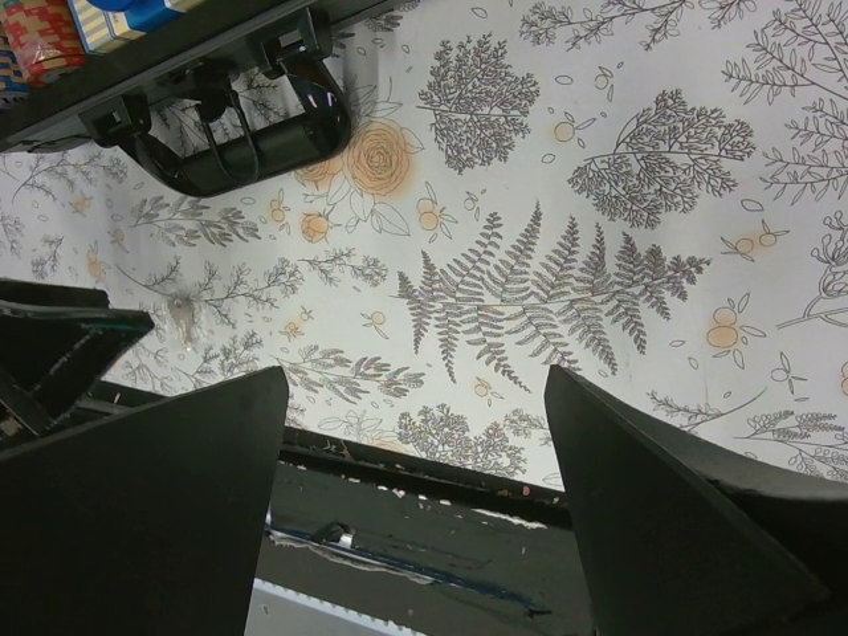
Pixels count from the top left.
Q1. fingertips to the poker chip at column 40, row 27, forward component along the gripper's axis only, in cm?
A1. About 19.6 centimetres.

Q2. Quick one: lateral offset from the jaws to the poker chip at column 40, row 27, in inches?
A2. For the poker chip at column 40, row 27: 7.3 inches to the left.

